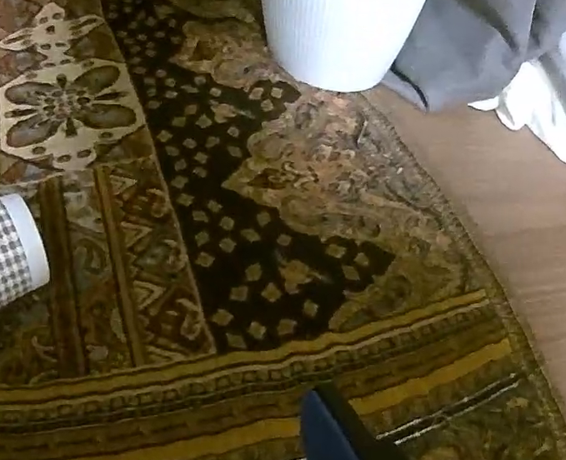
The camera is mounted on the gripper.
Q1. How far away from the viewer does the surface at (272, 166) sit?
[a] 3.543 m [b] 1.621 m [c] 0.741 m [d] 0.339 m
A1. d

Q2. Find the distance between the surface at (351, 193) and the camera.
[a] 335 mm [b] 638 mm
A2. a

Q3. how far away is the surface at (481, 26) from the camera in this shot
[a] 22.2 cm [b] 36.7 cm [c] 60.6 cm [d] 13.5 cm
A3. b

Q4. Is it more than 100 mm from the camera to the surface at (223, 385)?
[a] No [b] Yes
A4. b

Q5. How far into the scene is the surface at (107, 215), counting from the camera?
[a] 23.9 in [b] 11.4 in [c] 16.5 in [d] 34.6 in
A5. b

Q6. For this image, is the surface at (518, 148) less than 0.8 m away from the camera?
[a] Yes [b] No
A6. a

